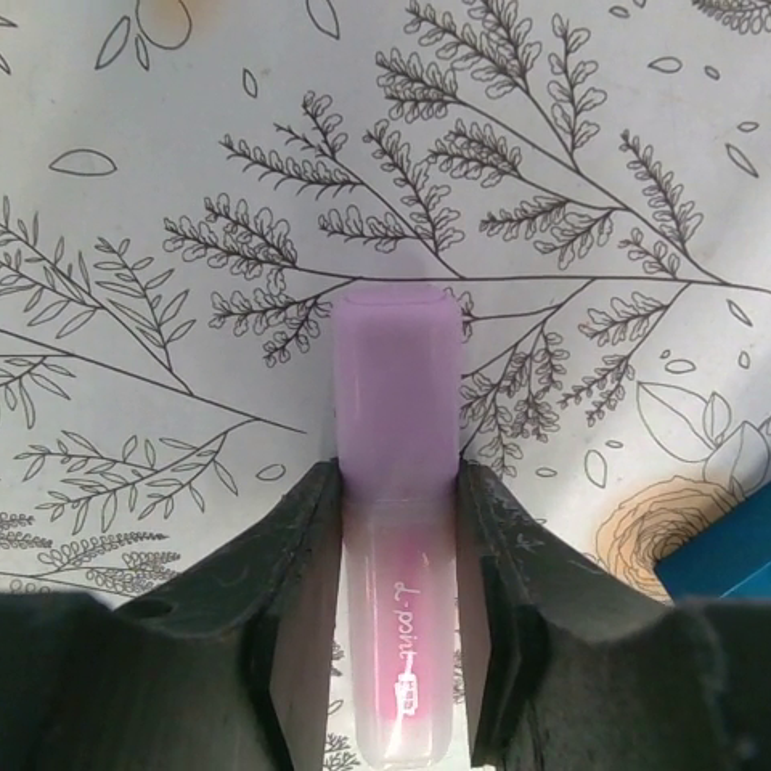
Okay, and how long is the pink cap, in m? about 0.043 m
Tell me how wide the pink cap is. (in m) about 0.024 m
